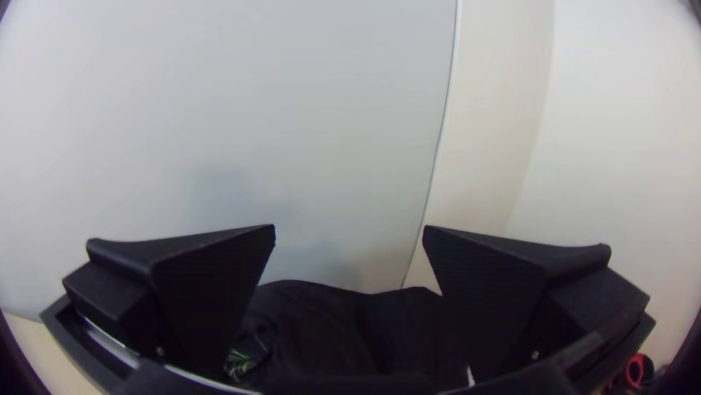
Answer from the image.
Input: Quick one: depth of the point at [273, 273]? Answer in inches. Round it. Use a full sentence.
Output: From the lens, the point at [273, 273] is about 17 inches away.
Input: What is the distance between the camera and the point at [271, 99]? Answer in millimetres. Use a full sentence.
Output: Seen from the camera, the point at [271, 99] lies at a depth of 324 millimetres.
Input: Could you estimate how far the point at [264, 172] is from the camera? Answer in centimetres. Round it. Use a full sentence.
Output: The camera sees the point at [264, 172] at a depth of 36 centimetres.
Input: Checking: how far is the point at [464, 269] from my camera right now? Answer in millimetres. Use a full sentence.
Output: Measured from the camera, the point at [464, 269] is 73 millimetres away.
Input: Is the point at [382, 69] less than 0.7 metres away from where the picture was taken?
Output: yes
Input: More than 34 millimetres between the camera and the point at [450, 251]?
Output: yes
